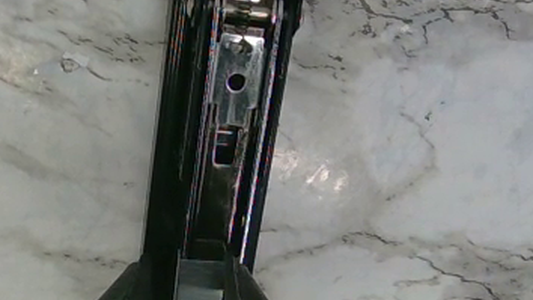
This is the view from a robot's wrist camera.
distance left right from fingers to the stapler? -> 11 millimetres right.
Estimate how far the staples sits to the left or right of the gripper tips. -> 3 millimetres right.
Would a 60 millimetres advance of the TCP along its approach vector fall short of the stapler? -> No.
